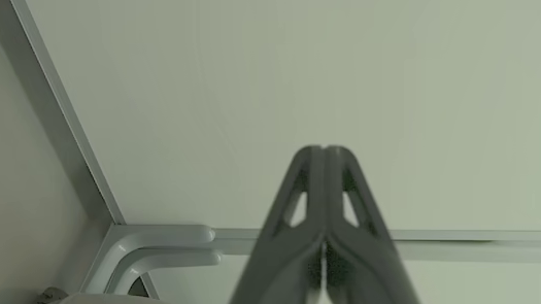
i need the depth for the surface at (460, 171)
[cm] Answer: 75.1
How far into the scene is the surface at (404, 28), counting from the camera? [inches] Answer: 25.0
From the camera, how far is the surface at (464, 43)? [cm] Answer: 63.6
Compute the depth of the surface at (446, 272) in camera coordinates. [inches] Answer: 31.7
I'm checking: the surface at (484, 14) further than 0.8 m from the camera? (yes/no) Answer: no
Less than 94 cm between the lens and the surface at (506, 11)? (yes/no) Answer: yes
